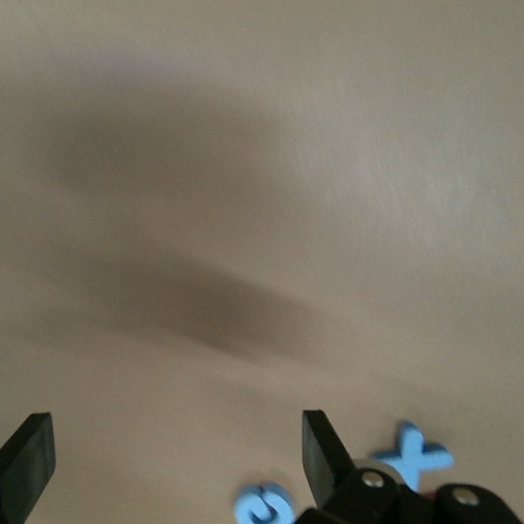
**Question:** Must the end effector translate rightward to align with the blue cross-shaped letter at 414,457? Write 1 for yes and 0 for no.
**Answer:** 1

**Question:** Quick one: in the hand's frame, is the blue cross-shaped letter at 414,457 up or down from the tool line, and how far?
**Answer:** It's 0.048 meters down.

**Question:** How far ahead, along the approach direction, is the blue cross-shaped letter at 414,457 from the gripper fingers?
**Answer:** 0.050 meters more.

